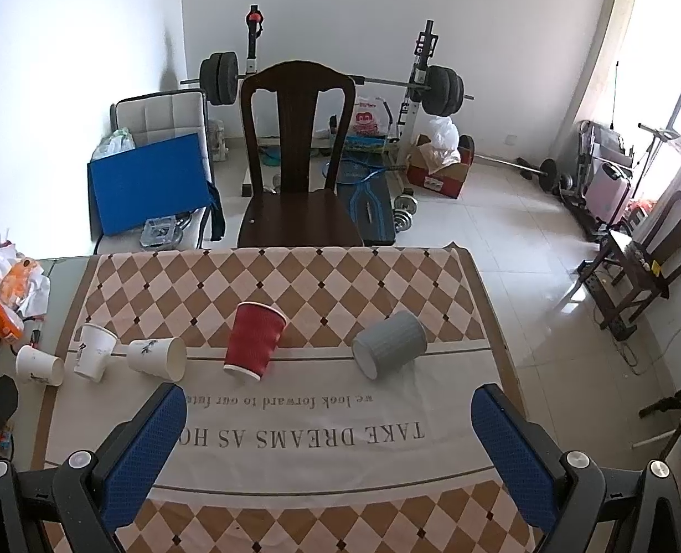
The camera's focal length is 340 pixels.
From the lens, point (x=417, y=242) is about 188 cm away.
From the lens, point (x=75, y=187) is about 90 cm away.
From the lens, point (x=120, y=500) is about 6 cm away.
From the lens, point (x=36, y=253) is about 70 cm away.
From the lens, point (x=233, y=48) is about 181 cm away.
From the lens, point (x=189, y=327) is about 58 cm away.
